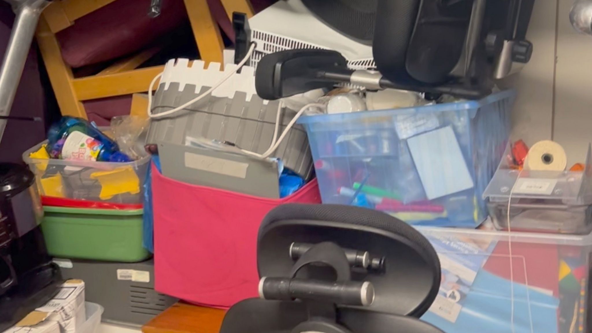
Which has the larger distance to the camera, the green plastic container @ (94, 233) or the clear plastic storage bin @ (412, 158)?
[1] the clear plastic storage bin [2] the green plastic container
2
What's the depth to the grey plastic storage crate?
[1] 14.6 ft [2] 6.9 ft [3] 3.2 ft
2
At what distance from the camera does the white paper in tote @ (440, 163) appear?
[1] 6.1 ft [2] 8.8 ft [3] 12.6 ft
1
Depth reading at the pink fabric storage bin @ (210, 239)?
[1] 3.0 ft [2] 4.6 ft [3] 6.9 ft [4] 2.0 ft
3
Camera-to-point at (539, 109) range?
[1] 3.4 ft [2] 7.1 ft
2
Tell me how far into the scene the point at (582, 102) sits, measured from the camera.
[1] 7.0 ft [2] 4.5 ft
1
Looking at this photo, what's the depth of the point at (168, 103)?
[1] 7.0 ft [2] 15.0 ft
1
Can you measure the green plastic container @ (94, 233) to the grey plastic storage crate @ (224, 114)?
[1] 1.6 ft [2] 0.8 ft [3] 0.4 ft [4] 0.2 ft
1
